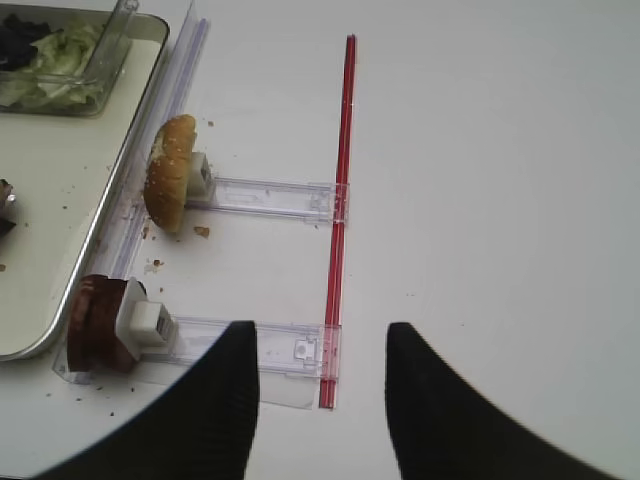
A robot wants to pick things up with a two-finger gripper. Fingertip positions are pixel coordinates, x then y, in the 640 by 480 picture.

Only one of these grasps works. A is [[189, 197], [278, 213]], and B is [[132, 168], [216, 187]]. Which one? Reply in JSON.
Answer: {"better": "B", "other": "finger_hits_object"}

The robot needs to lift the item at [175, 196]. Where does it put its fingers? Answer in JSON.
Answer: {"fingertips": [[140, 166], [211, 176]]}

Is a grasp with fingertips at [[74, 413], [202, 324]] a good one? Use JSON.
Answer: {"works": false, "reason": "slips"}

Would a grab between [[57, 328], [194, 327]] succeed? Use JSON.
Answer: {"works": true}

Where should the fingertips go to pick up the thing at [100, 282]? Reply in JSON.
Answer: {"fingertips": [[52, 381], [174, 293]]}

